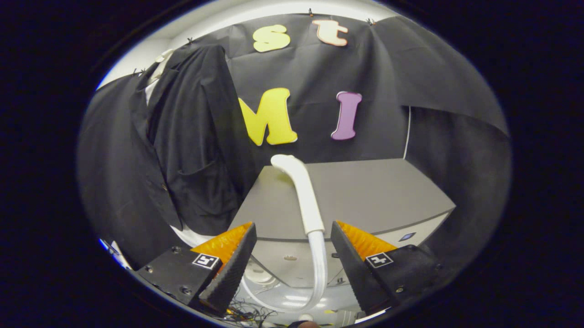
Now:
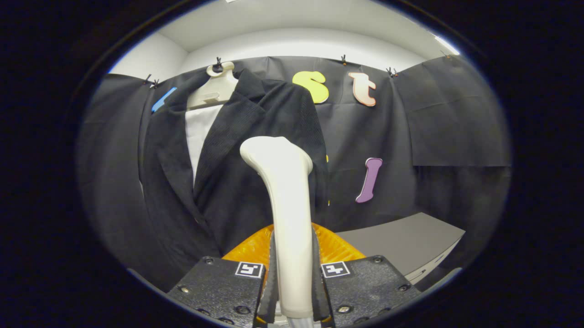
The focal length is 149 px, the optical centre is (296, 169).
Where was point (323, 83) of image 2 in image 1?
[284, 32]
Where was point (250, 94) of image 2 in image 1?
[172, 64]
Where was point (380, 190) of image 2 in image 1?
[364, 128]
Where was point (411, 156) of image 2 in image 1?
[398, 94]
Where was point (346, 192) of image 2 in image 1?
[318, 127]
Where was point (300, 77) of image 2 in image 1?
[260, 32]
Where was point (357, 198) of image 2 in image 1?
[333, 135]
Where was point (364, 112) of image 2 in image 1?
[332, 51]
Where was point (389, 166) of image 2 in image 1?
[372, 103]
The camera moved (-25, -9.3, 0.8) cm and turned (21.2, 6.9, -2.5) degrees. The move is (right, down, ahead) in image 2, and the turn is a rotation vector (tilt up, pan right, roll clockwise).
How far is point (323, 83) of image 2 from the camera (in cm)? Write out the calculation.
In image 1: (284, 32)
Lens distortion: too large to triangulate
Estimated depth ≈ 69.1 cm
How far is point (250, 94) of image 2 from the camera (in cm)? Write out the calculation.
In image 1: (172, 64)
Lens distortion: too large to triangulate
Estimated depth ≈ 22.5 cm
